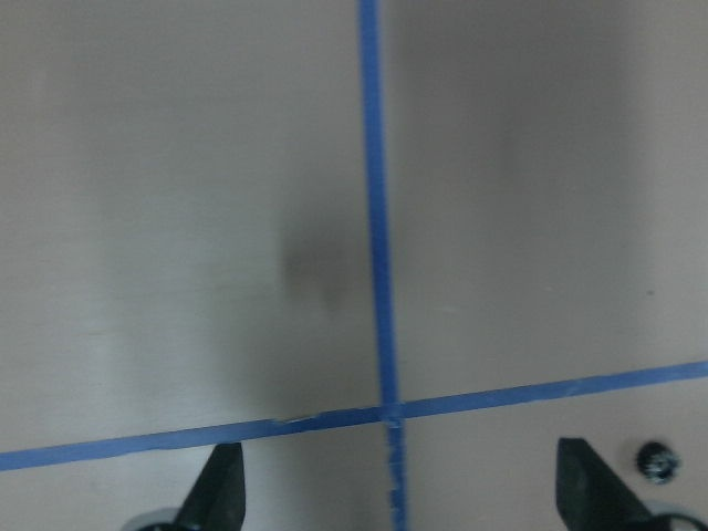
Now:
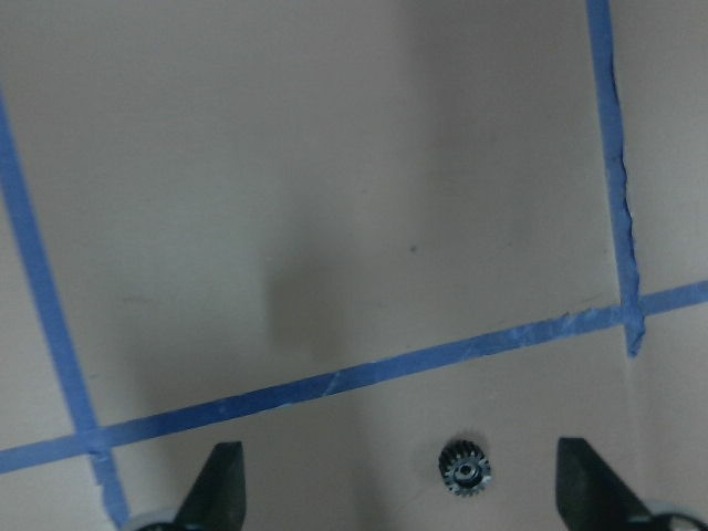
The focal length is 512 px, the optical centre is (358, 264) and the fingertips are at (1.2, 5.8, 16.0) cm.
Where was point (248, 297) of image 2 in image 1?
[523, 320]
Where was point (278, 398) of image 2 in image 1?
[532, 395]
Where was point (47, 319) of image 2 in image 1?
[380, 318]
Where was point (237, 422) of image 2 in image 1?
[496, 409]
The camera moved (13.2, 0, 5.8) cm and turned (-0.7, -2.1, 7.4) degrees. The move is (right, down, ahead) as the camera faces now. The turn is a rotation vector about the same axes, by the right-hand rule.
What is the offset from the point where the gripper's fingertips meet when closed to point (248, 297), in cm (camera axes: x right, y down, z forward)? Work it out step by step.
Same point in image 1: (523, 320)
Lens distortion: small
Without the rotation = (523, 320) rotated by (0.7, 2.1, -7.4) degrees = (549, 291)
Shift in x = 549 − 248 = 301 px
Pixels from centre = 549 − 358 = 191 px
Depth = (focal length × move right − pixels from centre × move ahead) ÷ shift = (512 × 13.2 − 191 × 5.8) ÷ 301 = (6758.4 − 1107.8) ÷ 301 = 5650.6 ÷ 301 = 18.8 cm
Right of the camera = (x − centre x) × depth ÷ focal length = (248 − 358) × 18.8 ÷ 512 = -4.0 cm
Down from the camera = (y − centre y) × depth ÷ focal length = (297 − 264) × 18.8 ÷ 512 = 1.2 cm
Offset = (right, down, depth) − fingertips = (-4.0, 1.2, 18.8) − (1.2, 5.8, 16.0) = (-5.2, -4.6, 2.8) cm
If I closed now, would that point be between the fingertips? no
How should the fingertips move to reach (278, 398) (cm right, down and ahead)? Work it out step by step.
Same point in image 1: (532, 395)
Lens distortion: small
Without the rotation = (532, 395) rotated by (0.7, 2.1, -7.4) degrees = (568, 365)
Shift in x = 568 − 278 = 290 px
Pixels from centre = 568 − 358 = 210 px
Depth = (focal length × move right − pixels from centre × move ahead) ÷ shift = (512 × 13.2 − 210 × 5.8) ÷ 290 = (6758.4 − 1218) ÷ 290 = 5540.4 ÷ 290 = 19.1 cm
Right of the camera = (x − centre x) × depth ÷ focal length = (278 − 358) × 19.1 ÷ 512 = -3.0 cm
Down from the camera = (y − centre y) × depth ÷ focal length = (398 − 264) × 19.1 ÷ 512 = 5.0 cm
Offset = (right, down, depth) − fingertips = (-3.0, 5.0, 19.1) − (1.2, 5.8, 16.0) = (-4.2, -0.8, 3.1) cm
If I closed now, would that point be between the fingertips? no
